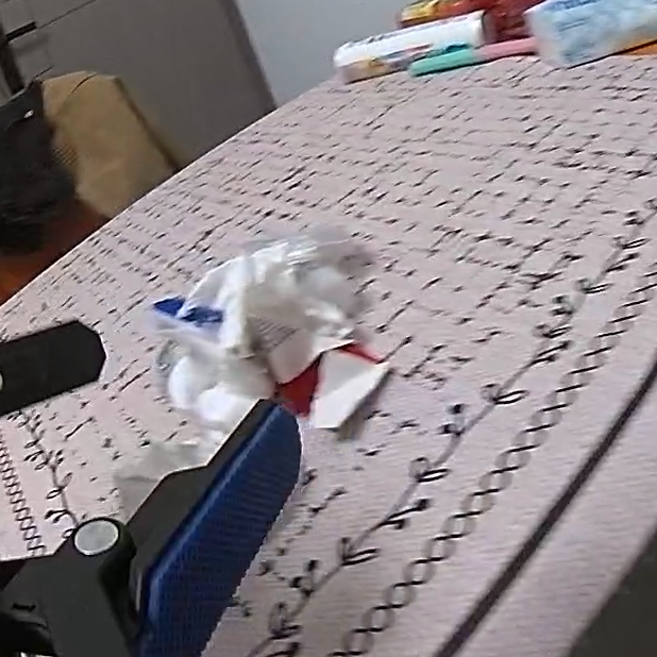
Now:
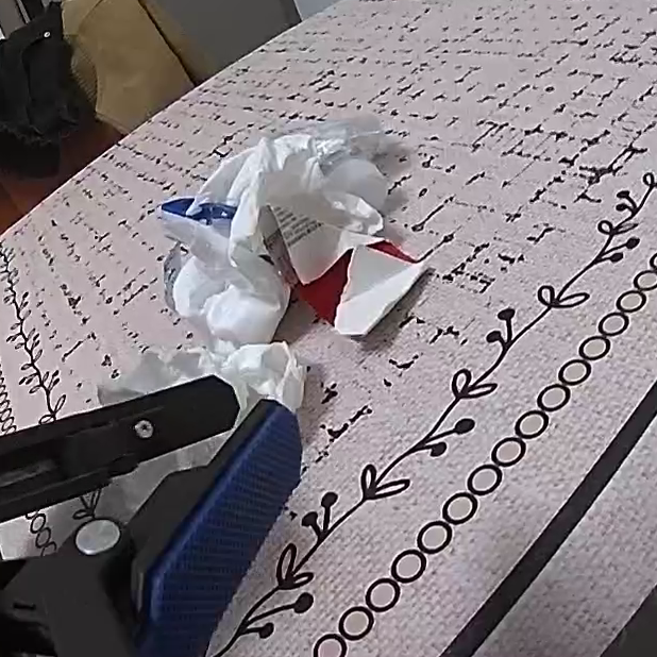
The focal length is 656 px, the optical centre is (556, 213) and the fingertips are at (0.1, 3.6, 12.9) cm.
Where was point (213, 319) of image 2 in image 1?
[205, 411]
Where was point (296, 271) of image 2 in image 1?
[276, 371]
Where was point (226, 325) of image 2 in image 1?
[217, 417]
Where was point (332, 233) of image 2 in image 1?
[306, 337]
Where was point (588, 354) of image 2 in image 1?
[525, 444]
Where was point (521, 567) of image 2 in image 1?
[470, 618]
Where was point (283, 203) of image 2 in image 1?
[264, 314]
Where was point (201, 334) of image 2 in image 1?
[194, 423]
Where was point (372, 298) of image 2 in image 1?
[343, 395]
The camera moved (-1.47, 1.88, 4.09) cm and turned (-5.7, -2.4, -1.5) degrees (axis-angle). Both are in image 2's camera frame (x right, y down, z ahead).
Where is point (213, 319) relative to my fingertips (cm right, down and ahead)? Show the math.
In image 1: (205, 411)
Lens distortion: too large to triangulate
Depth by eye: about 23.9 cm
Right of the camera: about -14.0 cm
Down from the camera: about 4.3 cm
Offset = (right, down, depth) - fingertips = (-14.0, 4.3, 23.9) - (0.1, 3.6, 12.9) = (-14.1, 0.7, 11.0) cm
Between the fingers? no
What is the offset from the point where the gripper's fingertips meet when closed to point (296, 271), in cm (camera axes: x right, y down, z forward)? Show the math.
In image 1: (276, 371)
Lens distortion: too large to triangulate
Depth by eye: about 24.6 cm
Right of the camera: about -10.4 cm
Down from the camera: about 2.3 cm
Offset = (right, down, depth) - fingertips = (-10.4, 2.3, 24.6) - (0.1, 3.6, 12.9) = (-10.5, -1.3, 11.7) cm
Between the fingers? no
